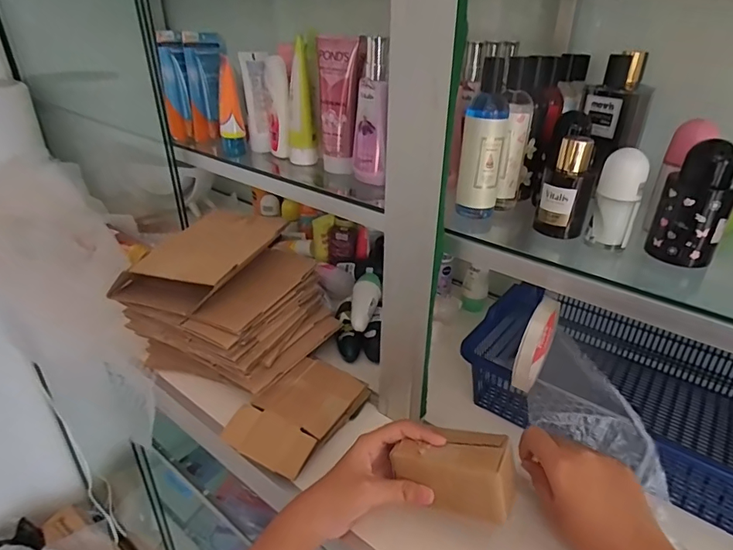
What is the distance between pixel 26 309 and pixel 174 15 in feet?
2.62

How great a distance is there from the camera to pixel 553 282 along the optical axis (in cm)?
38.6

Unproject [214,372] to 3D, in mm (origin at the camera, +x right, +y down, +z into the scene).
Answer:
(-195, 127, 601)

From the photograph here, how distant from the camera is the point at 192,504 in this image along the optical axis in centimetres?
137.6

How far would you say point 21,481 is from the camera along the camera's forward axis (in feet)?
4.07

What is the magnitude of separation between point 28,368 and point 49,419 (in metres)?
0.20

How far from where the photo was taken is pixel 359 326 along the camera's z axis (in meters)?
0.65

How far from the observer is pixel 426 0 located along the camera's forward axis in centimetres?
36.4

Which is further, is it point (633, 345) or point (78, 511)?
point (78, 511)

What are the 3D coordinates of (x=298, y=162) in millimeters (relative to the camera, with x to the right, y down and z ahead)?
(-92, -155, 635)

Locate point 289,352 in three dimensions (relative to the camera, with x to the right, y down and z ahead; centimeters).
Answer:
(-9.7, 9.9, 59.3)

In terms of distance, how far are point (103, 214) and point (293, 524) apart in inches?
30.29

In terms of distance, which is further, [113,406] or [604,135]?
[113,406]

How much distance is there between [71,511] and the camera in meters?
1.30

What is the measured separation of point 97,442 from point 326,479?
1.16 m

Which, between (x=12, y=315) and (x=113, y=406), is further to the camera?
(x=113, y=406)

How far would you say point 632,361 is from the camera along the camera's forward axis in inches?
25.74

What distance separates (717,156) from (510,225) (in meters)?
0.20

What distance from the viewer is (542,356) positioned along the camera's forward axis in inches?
17.44

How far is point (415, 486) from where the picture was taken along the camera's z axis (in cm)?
39.9

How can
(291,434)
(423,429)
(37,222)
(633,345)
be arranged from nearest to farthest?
(423,429)
(291,434)
(633,345)
(37,222)

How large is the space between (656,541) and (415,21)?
0.43 metres

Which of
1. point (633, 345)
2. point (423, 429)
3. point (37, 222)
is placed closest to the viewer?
point (423, 429)
